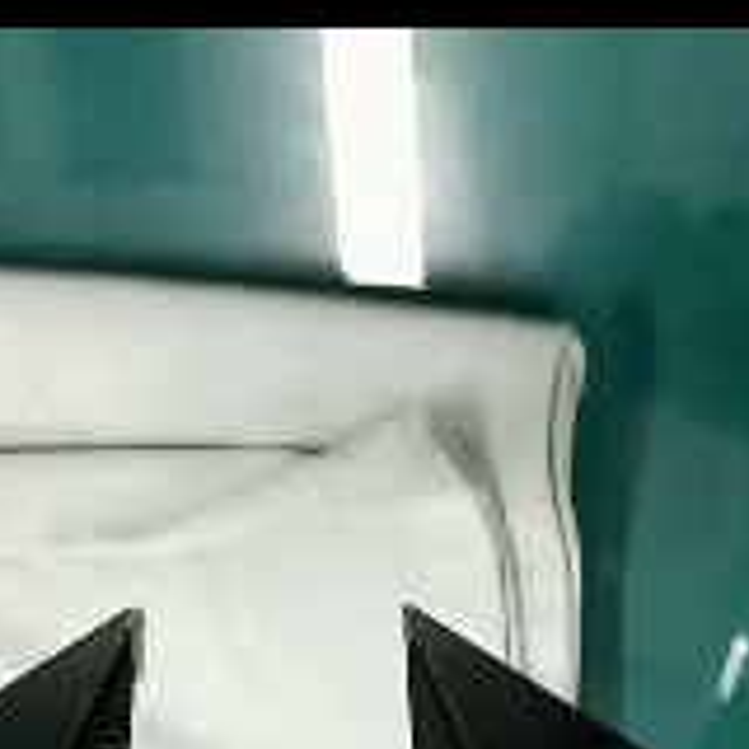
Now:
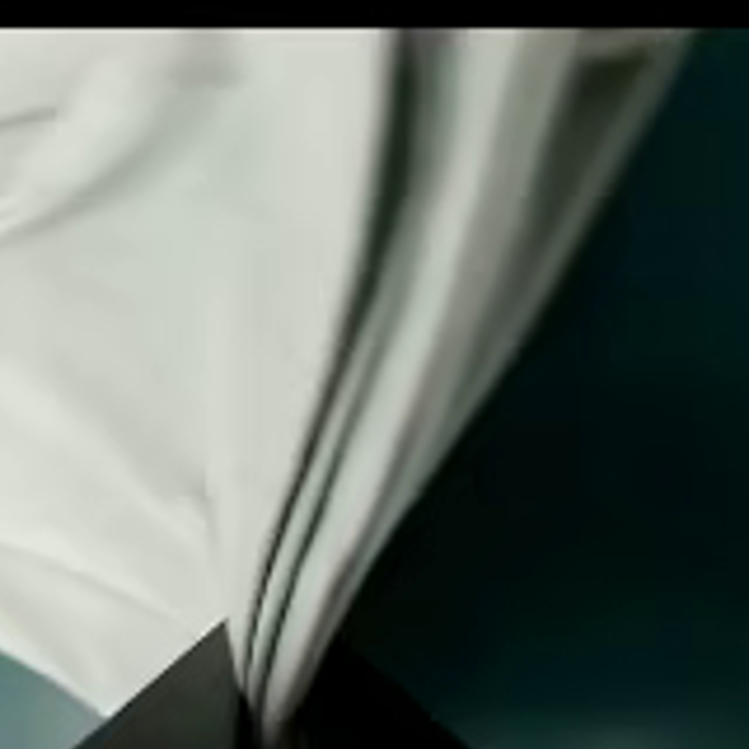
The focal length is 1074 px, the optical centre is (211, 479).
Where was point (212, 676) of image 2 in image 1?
on the gripper
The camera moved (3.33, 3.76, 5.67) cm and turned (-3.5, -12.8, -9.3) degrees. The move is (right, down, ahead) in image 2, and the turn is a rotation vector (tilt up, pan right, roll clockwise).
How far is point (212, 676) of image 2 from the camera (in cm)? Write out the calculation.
In image 1: it moves with the camera, so can't triangulate
Depth by eye ≈ 13.9 cm
